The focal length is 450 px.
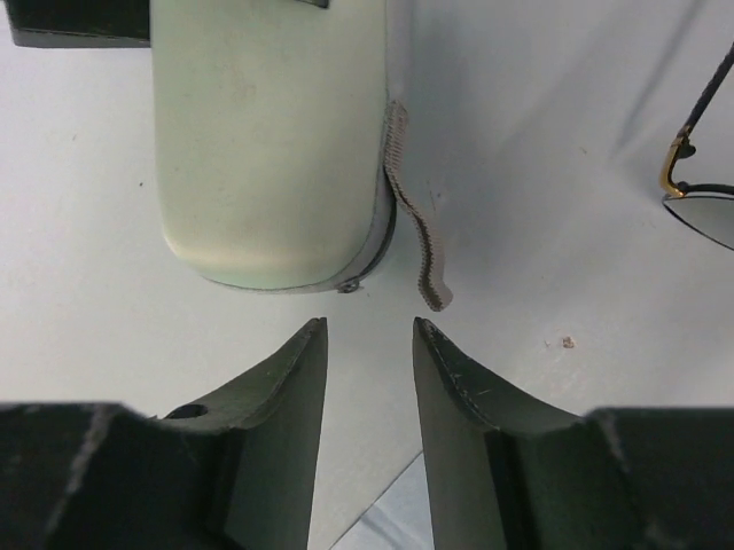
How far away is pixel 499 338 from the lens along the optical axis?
166 mm

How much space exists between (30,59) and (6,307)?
0.392 ft

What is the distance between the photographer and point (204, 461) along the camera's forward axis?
0.05m

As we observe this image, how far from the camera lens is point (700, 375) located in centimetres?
15.2

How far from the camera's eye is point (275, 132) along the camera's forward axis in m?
0.14

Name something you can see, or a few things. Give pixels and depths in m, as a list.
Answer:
- case (275, 138): 0.135 m

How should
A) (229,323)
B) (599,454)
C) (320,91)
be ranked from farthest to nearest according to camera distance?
(229,323) → (320,91) → (599,454)

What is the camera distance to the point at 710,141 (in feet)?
0.49

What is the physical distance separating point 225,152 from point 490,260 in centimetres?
9.8

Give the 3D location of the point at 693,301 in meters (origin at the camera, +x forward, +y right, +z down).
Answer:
(0.151, 0.109, 0.008)

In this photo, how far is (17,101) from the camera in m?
0.21

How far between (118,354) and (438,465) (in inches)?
6.72

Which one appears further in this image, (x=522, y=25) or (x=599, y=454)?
(x=522, y=25)

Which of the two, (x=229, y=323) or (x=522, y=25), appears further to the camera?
(x=229, y=323)

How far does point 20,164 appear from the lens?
21.2 centimetres

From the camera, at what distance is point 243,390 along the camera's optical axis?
88 millimetres

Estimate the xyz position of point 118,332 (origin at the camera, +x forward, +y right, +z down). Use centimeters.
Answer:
(20.4, -11.6, 2.5)
